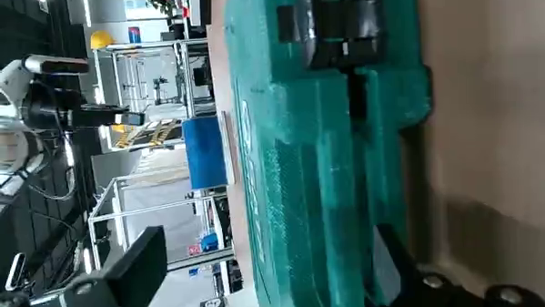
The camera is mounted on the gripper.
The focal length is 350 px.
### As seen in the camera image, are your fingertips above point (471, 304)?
Yes.

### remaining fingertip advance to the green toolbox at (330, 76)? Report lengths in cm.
Approx. 2.3 cm.

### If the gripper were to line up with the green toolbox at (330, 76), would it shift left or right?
Right, no doubt.

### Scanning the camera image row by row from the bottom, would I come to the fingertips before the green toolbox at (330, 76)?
Yes.

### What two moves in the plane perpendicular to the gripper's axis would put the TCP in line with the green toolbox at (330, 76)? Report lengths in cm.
The gripper should go 2.7 cm to the right and 6.5 cm up.

